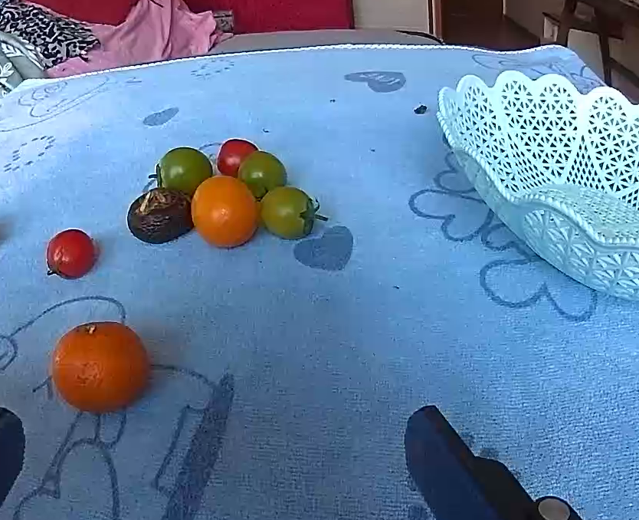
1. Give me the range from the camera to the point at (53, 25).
118.6 centimetres or so.
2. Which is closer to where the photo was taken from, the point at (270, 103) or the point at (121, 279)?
Closer: the point at (121, 279)
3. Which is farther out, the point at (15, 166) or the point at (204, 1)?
Farther: the point at (204, 1)
